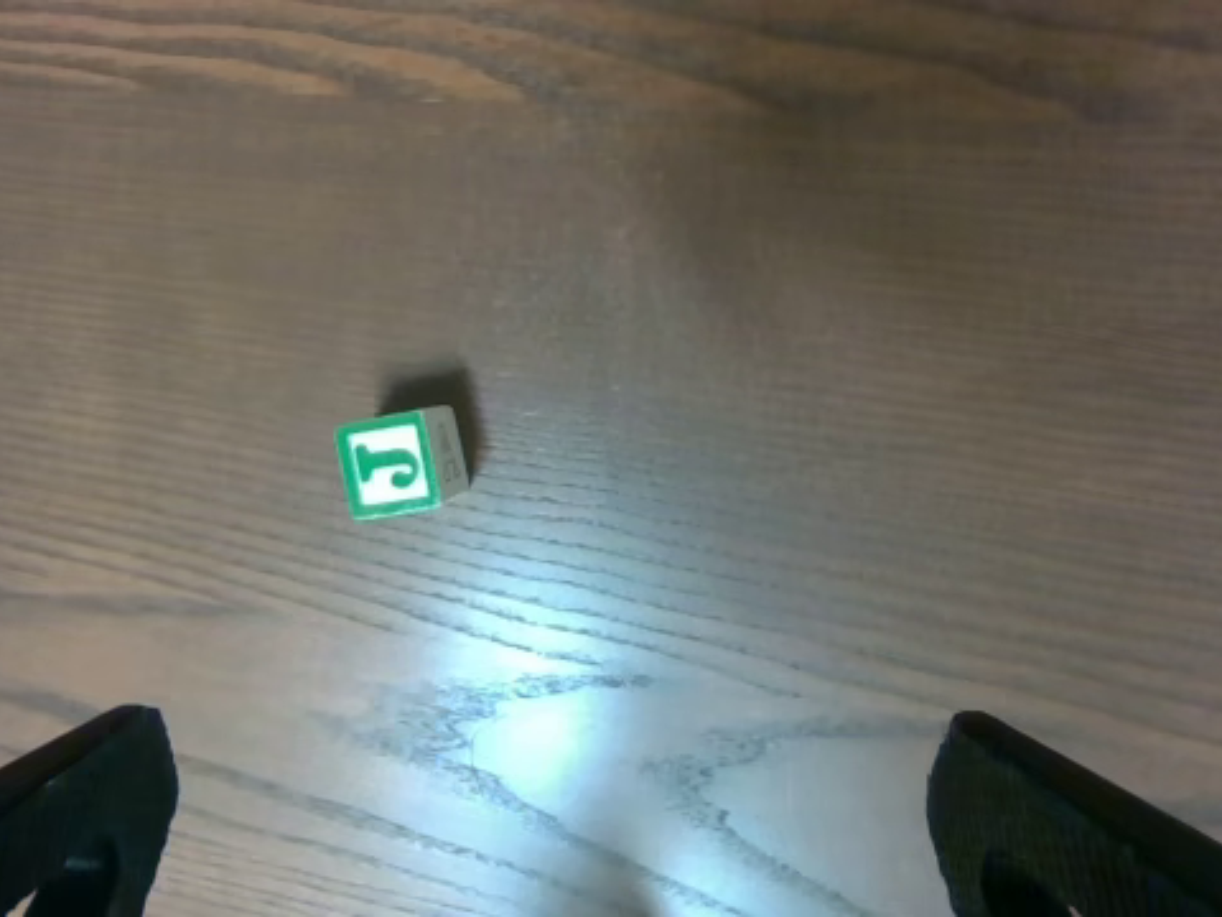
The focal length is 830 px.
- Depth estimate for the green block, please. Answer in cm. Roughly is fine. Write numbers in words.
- Twenty-five centimetres.
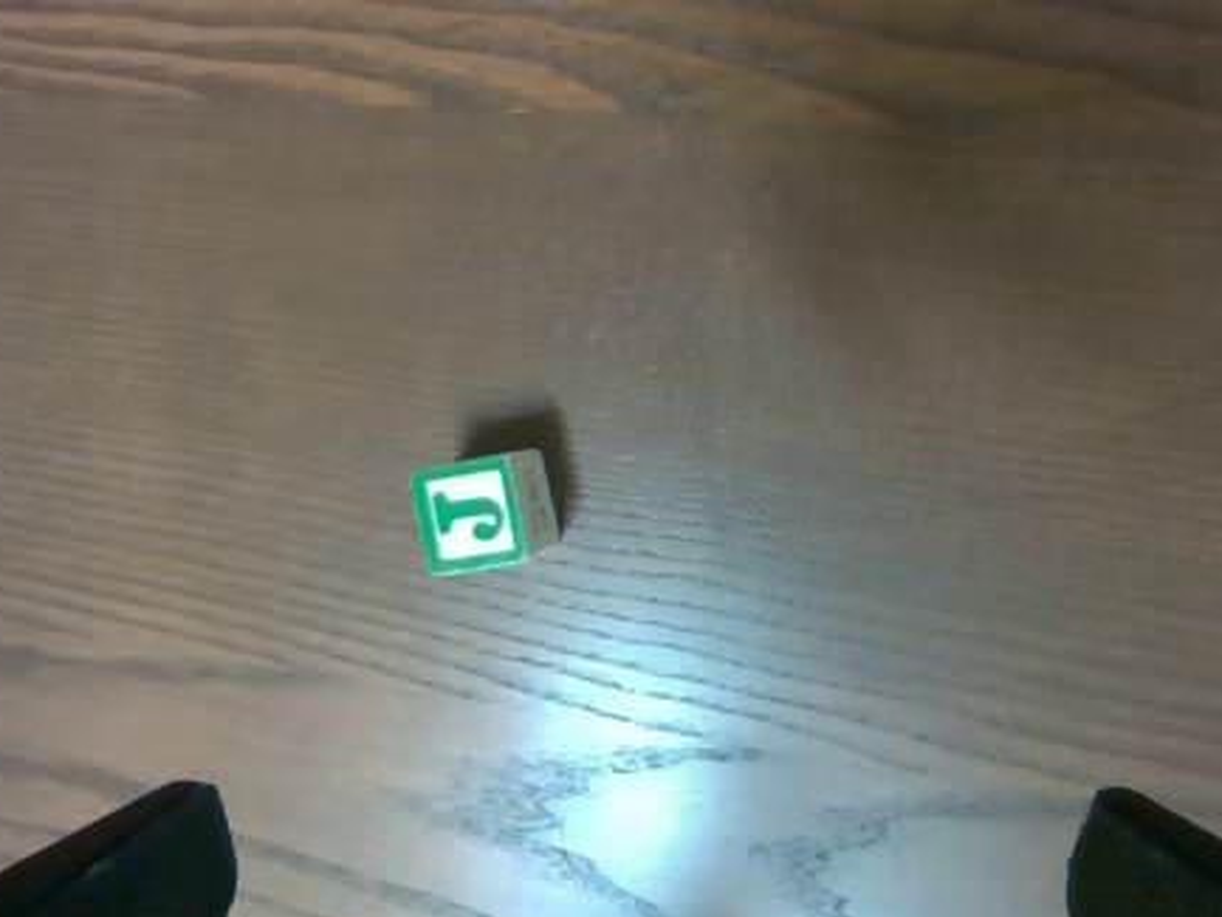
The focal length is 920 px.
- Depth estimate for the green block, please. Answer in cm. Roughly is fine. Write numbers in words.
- Twenty-five centimetres.
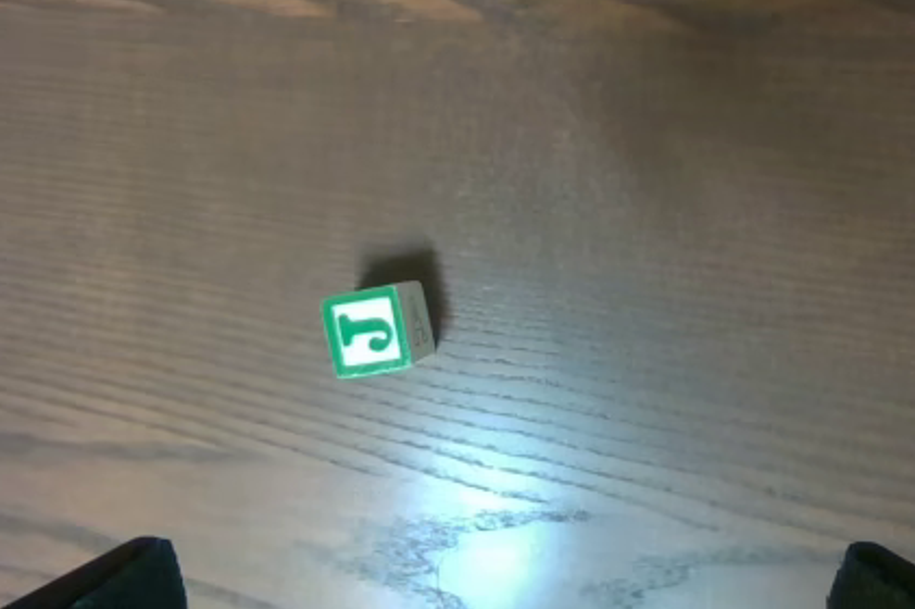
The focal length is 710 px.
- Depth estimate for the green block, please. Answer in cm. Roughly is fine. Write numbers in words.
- Twenty-five centimetres.
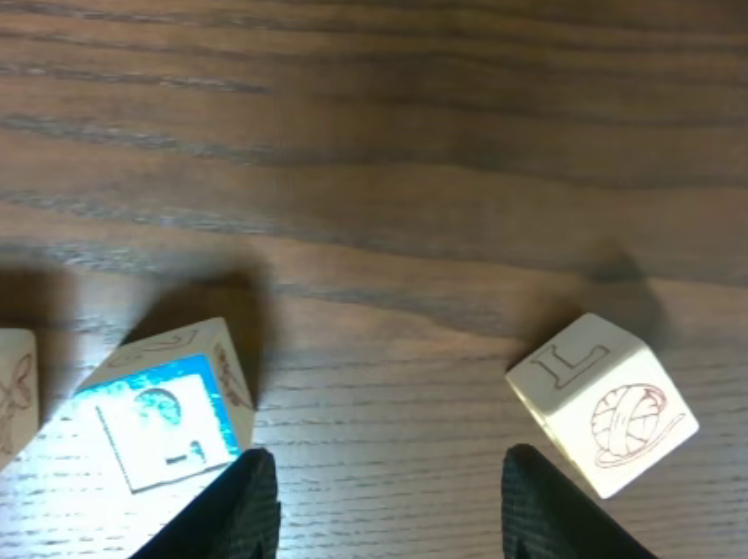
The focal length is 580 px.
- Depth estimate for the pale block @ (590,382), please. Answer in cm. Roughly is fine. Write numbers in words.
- Fourteen centimetres.
